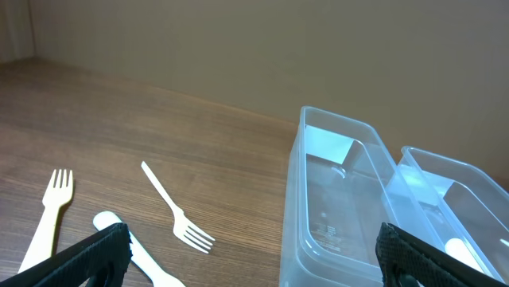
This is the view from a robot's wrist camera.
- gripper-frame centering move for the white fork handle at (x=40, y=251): 19.3 cm to the left, then 11.6 cm down
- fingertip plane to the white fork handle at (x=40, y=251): 9.3 cm
